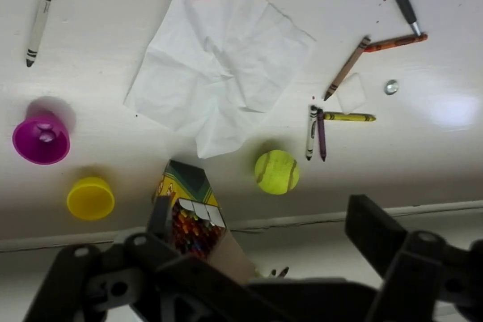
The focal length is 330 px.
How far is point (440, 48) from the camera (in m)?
0.443
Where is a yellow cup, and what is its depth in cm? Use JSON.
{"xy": [90, 198], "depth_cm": 42.6}
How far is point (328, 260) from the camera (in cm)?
61.3
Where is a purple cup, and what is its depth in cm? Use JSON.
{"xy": [41, 137], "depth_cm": 38.8}
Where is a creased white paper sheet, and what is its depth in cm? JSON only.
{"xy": [219, 80], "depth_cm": 39.3}
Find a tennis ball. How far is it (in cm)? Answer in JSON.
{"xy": [277, 171], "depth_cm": 43.3}
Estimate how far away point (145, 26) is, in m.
0.354
